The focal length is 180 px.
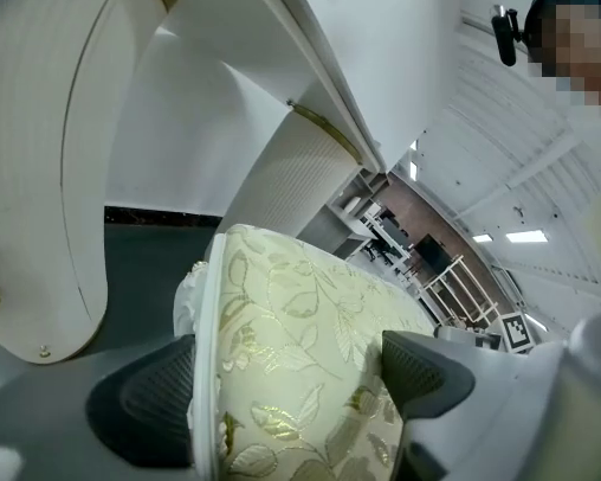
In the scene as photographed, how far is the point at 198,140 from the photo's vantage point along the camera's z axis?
0.474 metres

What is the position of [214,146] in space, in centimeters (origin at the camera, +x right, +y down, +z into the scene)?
(-27.2, -30.9, 50.9)

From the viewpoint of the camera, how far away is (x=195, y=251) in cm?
51.6

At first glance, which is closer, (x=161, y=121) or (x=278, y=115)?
(x=161, y=121)

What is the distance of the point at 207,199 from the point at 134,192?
0.259 metres

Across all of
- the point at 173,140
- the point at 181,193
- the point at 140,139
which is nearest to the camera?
the point at 140,139

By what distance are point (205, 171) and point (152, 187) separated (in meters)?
0.193

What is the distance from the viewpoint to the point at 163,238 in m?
0.464

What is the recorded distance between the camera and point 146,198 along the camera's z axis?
48.3 cm

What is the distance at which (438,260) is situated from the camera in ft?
14.011

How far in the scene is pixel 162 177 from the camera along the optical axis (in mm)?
486

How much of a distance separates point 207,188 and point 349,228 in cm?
99.9

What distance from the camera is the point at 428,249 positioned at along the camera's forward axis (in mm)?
4478

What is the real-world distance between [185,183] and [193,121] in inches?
8.27

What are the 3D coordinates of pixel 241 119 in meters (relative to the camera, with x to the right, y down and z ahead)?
(-0.177, -0.381, 0.485)

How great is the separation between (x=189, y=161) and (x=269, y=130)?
280mm

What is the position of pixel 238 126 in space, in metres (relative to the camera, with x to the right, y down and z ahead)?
(-0.191, -0.364, 0.496)

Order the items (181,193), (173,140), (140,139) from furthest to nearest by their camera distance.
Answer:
(181,193) > (173,140) > (140,139)

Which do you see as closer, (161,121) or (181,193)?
(161,121)

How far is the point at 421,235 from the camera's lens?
4749 mm

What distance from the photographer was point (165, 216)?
529mm

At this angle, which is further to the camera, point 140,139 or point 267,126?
point 267,126

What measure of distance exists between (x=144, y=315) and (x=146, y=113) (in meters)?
0.477
